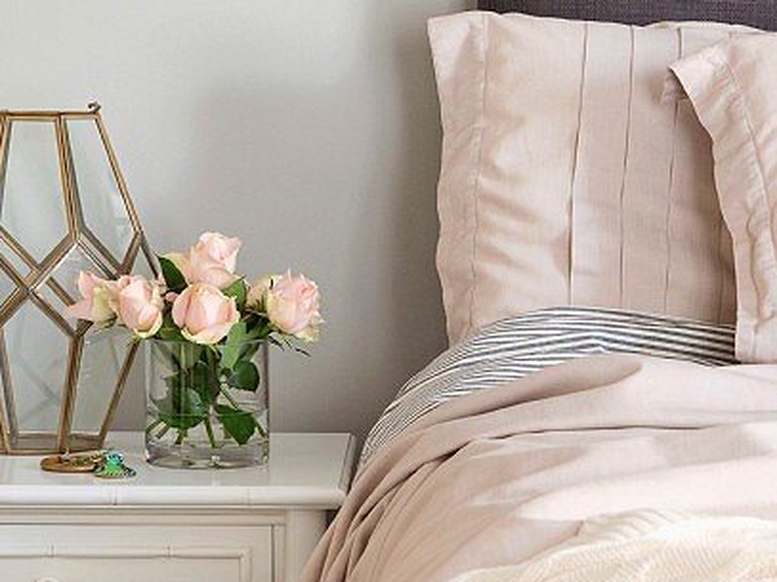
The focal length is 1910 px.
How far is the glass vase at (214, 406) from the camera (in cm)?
206.6
